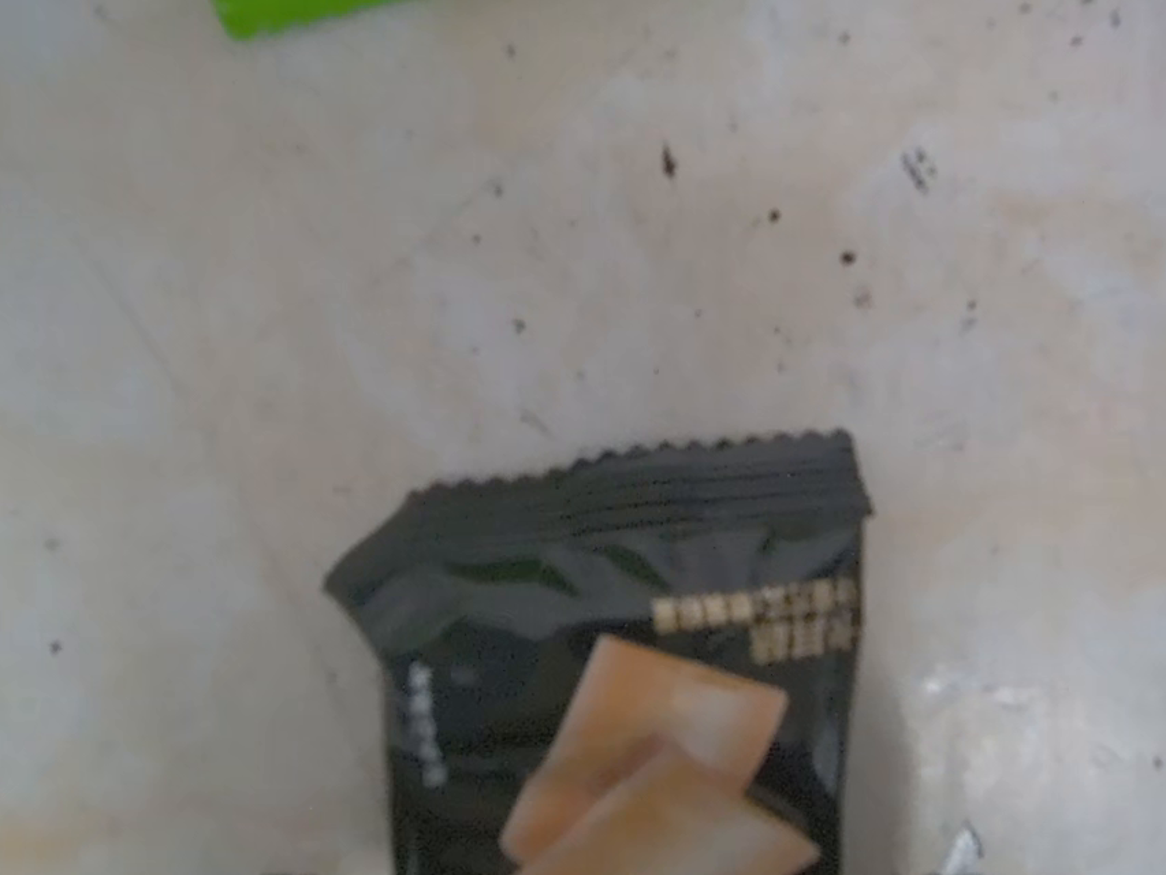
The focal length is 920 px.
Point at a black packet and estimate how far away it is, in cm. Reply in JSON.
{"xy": [647, 579], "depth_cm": 8.4}
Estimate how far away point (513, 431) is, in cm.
9.0
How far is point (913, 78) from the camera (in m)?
0.084
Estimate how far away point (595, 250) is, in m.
0.087
